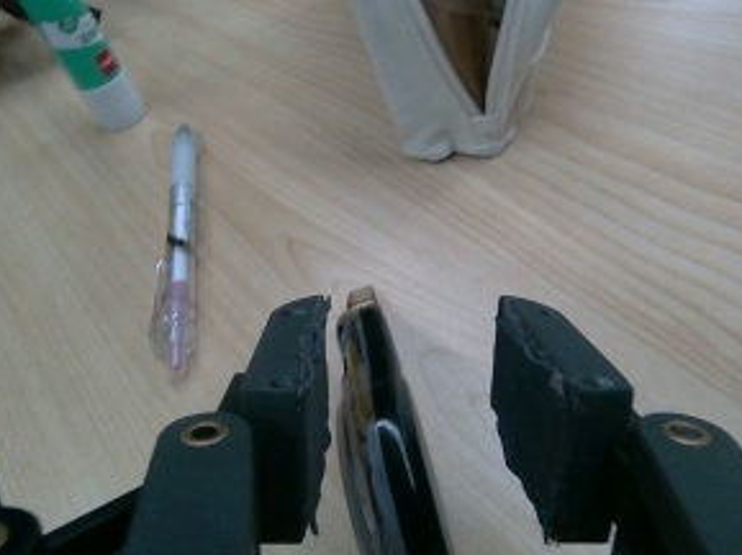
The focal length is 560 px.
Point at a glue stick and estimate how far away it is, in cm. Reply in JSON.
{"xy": [111, 93], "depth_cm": 28.5}
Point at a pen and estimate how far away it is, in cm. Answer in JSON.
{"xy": [173, 335], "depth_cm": 19.2}
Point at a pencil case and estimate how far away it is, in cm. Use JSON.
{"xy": [455, 50], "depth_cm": 18.9}
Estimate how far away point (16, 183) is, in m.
0.289
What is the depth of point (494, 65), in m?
0.190
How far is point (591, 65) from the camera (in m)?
0.247
